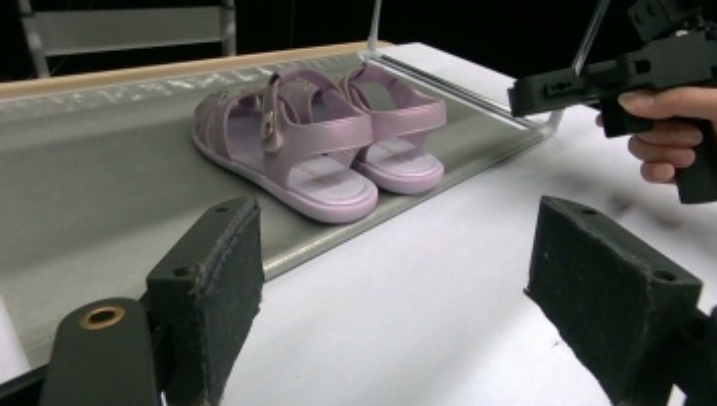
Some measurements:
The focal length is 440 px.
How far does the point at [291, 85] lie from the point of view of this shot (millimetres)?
about 289 millimetres
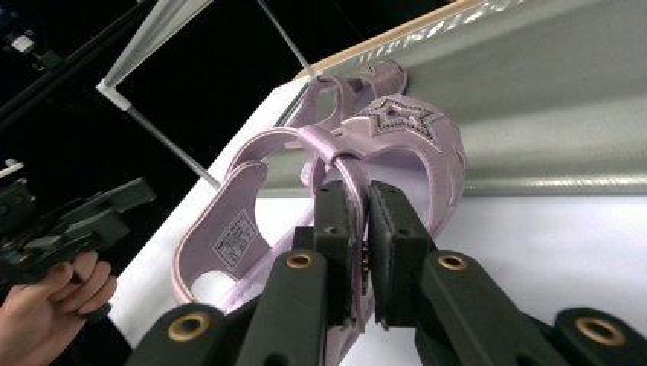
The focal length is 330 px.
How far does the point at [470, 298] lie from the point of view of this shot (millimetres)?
about 57 millimetres
